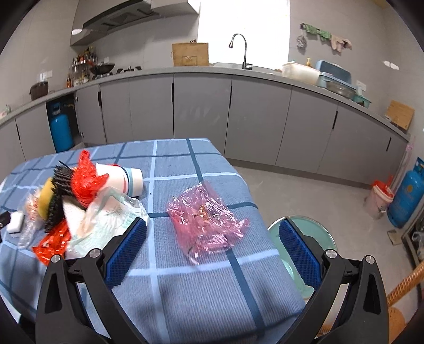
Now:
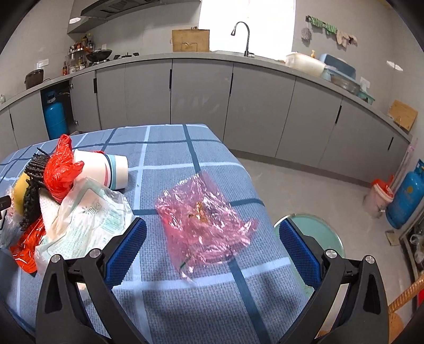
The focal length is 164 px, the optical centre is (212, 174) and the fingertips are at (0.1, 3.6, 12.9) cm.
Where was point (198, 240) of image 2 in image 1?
[202, 235]
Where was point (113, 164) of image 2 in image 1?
[130, 175]
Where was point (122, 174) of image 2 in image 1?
[138, 184]
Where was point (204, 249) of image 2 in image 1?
[207, 241]
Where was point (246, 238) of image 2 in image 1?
[240, 233]
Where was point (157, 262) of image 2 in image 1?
[169, 253]
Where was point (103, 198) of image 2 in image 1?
[123, 204]
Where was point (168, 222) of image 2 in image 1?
[177, 222]
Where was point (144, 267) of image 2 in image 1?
[158, 257]
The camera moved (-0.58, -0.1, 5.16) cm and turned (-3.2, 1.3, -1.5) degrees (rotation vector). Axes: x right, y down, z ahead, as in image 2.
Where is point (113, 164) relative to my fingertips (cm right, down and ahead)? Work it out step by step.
Match in image 1: (130, 175)
Lens distortion: too large to triangulate
Depth by eye ≈ 20.4 cm
Right of the camera ≈ -14.1 cm
Down from the camera ≈ -1.4 cm
From the fingertips = (right, down, depth) − fingertips = (-14.1, -1.4, 20.4) − (0.1, 3.6, 12.9) = (-14.2, -5.0, 7.5) cm
Is that point where the fingertips would close? no
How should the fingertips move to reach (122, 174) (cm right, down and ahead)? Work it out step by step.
Match in image 1: (138, 184)
Lens distortion: too large to triangulate
Depth by eye ≈ 21.2 cm
Right of the camera ≈ -12.9 cm
Down from the camera ≈ 0.1 cm
From the fingertips = (right, down, depth) − fingertips = (-12.9, 0.1, 21.2) − (0.1, 3.6, 12.9) = (-13.0, -3.5, 8.3) cm
Is that point where the fingertips would close? no
